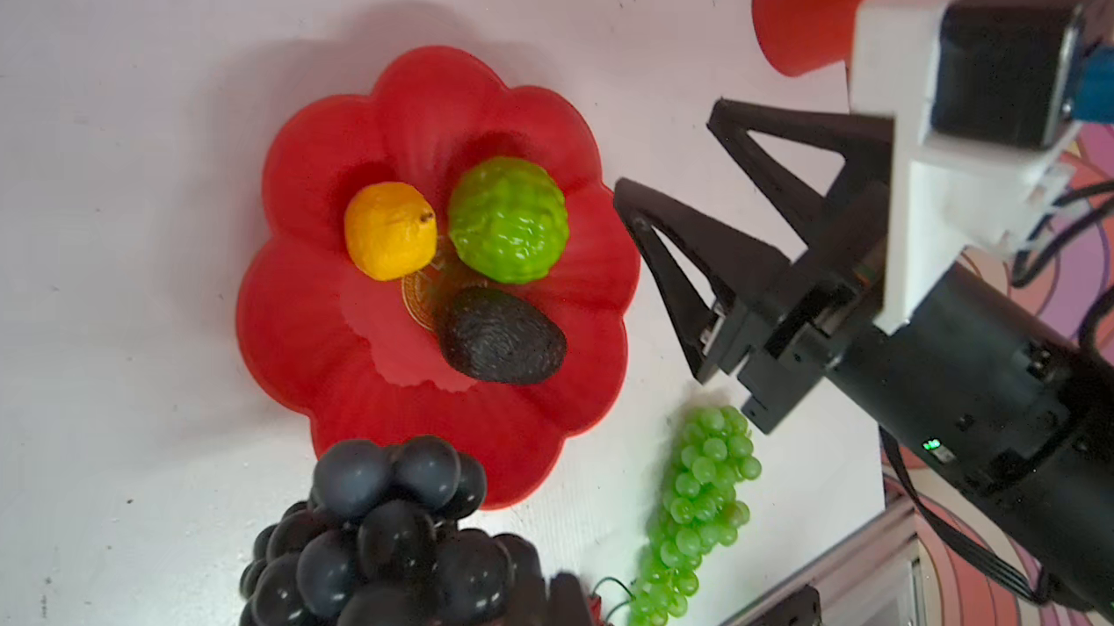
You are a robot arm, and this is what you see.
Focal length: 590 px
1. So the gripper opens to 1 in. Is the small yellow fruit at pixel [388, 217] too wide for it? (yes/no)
Yes
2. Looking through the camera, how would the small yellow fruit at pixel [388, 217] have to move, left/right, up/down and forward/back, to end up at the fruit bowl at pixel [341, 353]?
Left by 1.4 in, down by 2.8 in, forward by 1.0 in
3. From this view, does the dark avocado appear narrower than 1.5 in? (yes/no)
No
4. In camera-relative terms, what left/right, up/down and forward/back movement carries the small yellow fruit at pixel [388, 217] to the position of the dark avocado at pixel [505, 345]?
Right by 2.4 in, down by 2.7 in, forward by 1.3 in
